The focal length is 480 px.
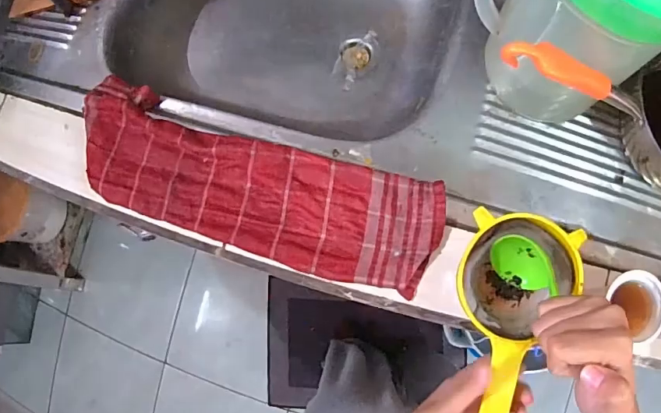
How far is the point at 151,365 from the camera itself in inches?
52.72

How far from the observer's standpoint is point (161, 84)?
656 mm

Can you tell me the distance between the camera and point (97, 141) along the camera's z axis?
1.661 feet

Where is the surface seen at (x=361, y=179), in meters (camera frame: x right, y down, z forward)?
(0.031, -0.027, 0.482)

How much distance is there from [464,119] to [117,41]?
0.48 m

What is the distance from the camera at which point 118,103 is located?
51.1 centimetres

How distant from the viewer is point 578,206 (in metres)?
0.48

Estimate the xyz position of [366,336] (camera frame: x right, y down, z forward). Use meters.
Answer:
(0.087, 0.335, 1.210)

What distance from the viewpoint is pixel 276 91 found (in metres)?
0.67

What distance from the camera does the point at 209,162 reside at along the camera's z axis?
0.49 metres

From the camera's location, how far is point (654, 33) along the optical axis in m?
0.29

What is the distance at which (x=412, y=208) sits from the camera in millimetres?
476

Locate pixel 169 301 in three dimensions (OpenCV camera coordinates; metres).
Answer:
(-0.500, 0.286, 1.397)
